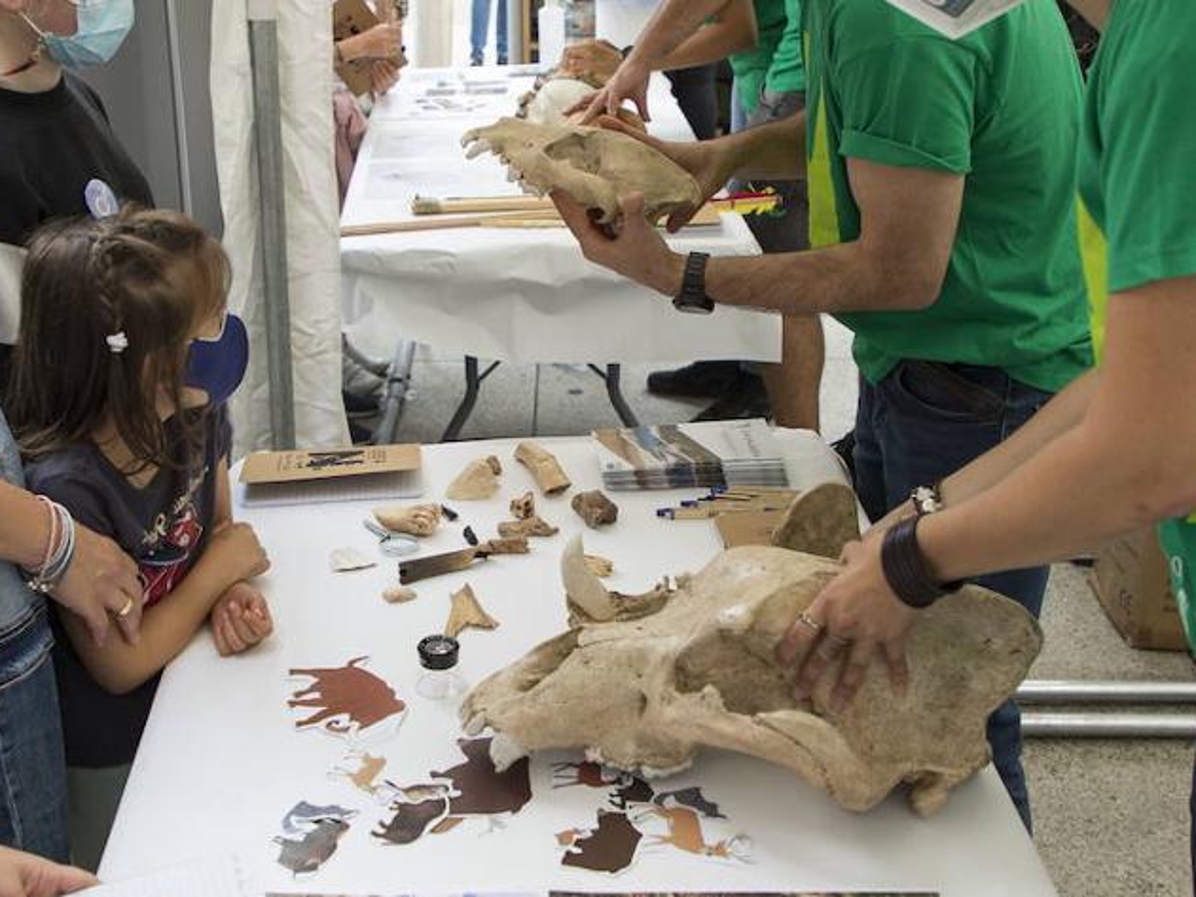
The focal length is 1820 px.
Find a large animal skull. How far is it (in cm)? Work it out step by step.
Position in the image: (751, 695)
Opposite edges: (463, 704), (1016, 685)
Span in the image = sqrt((1016 - 463)^2 + (704 - 685)^2) = 553 px
Physical span ≈ 44.9 cm
Depth = focal length * physical span / span in the image = 1820 * 44.9 / 553 = 147.8 cm
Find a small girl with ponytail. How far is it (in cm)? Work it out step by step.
Position in the image: (137, 465)
Opposite edges: (99, 863), (131, 215)
Span in the image = sqrt((131 - 99)^2 + (863 - 215)^2) = 649 px
Physical span ≈ 62.2 cm
Depth = focal length * physical span / span in the image = 1820 * 62.2 / 649 = 174.4 cm
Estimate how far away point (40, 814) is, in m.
1.690
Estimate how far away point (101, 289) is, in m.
1.706
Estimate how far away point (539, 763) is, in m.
1.515
